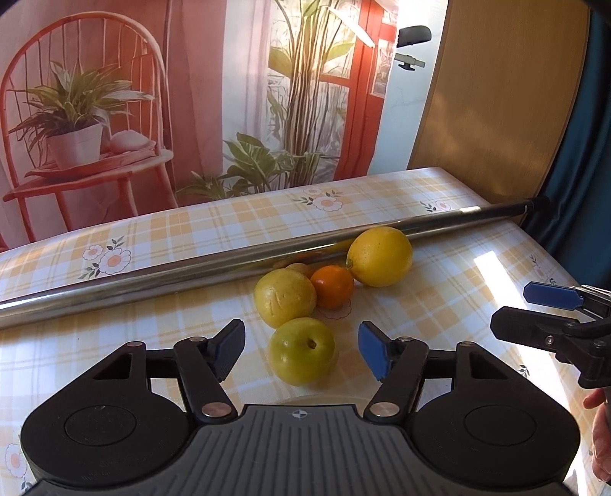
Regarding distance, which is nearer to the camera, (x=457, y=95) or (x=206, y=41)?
(x=206, y=41)

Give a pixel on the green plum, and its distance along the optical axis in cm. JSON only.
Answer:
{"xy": [303, 351], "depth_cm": 17.0}

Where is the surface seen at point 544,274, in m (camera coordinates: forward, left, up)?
(0.307, -0.361, -0.025)

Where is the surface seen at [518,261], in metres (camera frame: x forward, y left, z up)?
(0.321, -0.311, -0.006)

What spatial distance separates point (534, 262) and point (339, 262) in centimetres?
32.2

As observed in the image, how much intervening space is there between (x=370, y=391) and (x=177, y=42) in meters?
0.605

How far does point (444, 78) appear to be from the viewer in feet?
1.432

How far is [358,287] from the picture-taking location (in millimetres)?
265

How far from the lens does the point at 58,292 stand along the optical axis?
0.184 m

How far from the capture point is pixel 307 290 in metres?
0.207

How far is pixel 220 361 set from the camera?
10.0 cm

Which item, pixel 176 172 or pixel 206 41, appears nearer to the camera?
pixel 206 41

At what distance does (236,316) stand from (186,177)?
483 mm

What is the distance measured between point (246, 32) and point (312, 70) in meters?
0.165

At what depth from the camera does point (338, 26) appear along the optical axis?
0.448 m

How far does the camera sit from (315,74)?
20.42 inches

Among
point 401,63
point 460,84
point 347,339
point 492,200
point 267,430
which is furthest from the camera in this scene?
point 401,63

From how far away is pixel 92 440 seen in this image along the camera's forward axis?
1.50 inches
